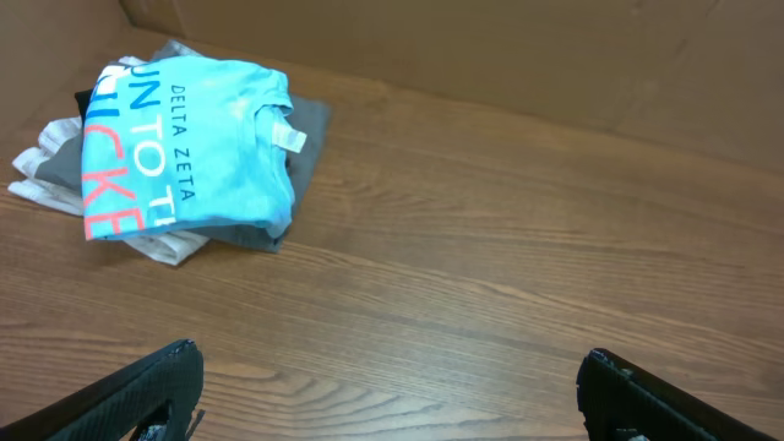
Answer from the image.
The distance separating the blue cloth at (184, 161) from the fingertips is forty-two centimetres.
Moving straight along its axis, the tool tip reaches the level of the white care label after forty-three centimetres.
